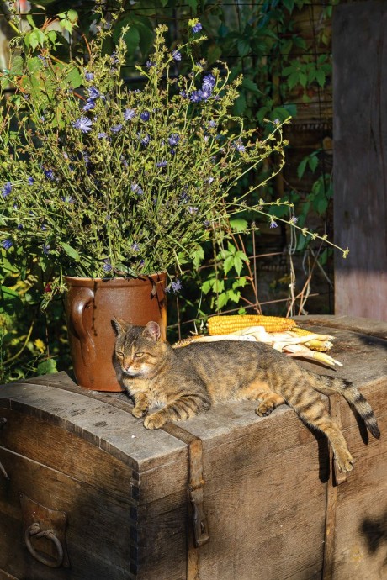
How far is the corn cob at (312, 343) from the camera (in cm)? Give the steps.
Endpoints: (290, 332), (333, 344)
Real size ≈ 19.3 cm
Size in pixels = √((333 − 290)² + (344 − 332)²) = 45 px
Focal length ≈ 730 px
Depth = focal length × real size ÷ size in pixels = 730 × 19.3 ÷ 45 = 313.1 cm
